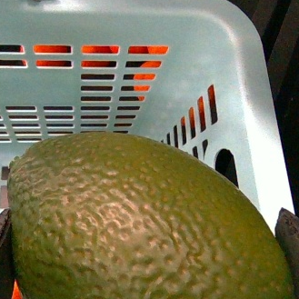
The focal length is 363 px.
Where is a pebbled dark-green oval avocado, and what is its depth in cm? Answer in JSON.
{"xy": [146, 244], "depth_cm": 7.0}
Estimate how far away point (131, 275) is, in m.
0.068
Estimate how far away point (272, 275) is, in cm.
7.4
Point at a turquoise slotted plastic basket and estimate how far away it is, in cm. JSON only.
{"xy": [93, 17], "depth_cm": 18.7}
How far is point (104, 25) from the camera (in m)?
0.192
